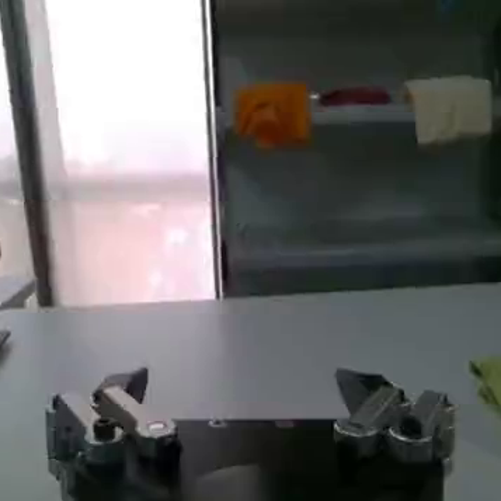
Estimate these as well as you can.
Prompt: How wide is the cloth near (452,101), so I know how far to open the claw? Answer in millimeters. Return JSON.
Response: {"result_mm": 198}

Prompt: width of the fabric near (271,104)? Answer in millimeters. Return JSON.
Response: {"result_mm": 184}

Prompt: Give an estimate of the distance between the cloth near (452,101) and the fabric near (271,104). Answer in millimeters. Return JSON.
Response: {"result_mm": 450}

